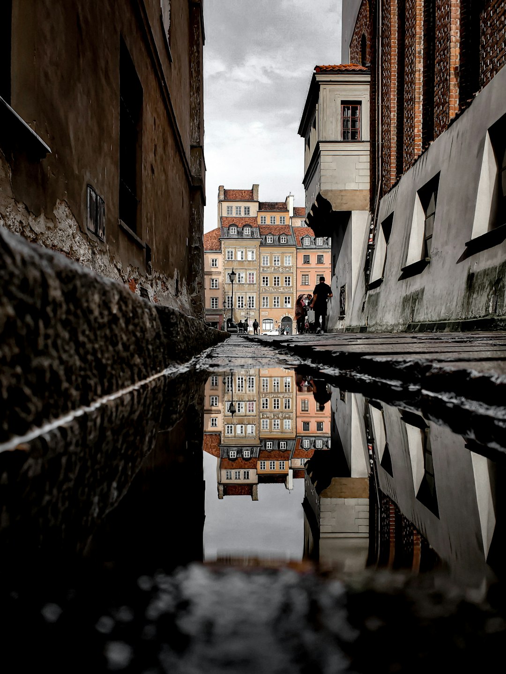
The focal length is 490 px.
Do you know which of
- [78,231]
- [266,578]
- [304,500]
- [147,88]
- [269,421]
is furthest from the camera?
[147,88]

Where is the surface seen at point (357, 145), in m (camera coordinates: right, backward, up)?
(2.62, -12.37, 4.81)

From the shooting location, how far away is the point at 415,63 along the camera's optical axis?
8.89 m

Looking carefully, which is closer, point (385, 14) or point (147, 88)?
point (147, 88)

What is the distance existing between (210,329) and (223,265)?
132 feet

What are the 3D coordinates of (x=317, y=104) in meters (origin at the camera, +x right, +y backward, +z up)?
(1.70, -12.99, 6.15)

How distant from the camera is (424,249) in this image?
8.27 m

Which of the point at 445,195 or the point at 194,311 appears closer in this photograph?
the point at 445,195

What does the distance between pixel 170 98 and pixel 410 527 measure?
682 centimetres

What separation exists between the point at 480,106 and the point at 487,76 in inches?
22.5

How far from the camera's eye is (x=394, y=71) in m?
10.6

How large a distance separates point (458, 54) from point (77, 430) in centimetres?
823

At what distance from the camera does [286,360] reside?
4020 millimetres

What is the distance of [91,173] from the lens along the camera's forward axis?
3.25 metres

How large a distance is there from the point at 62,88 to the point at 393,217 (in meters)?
8.42

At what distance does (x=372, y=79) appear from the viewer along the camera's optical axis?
41.7ft

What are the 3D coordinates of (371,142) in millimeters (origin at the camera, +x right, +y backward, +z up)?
(2948, -12227, 4844)

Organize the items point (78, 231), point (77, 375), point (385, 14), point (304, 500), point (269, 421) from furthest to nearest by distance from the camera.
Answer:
point (385, 14) > point (78, 231) > point (269, 421) > point (77, 375) > point (304, 500)

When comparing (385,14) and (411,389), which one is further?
(385,14)

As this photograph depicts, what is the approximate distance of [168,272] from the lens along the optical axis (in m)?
6.63

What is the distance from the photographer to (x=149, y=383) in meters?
1.78

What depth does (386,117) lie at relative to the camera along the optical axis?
1103 cm

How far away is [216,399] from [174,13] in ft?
23.3
